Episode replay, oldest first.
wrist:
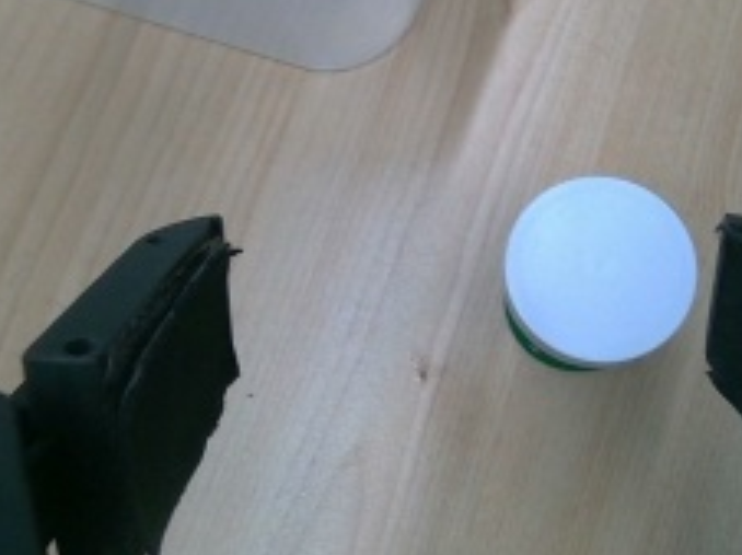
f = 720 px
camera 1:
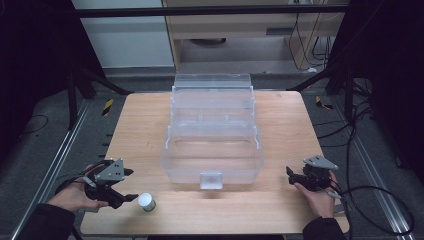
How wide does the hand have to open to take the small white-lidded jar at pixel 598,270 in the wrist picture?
4.1 cm.
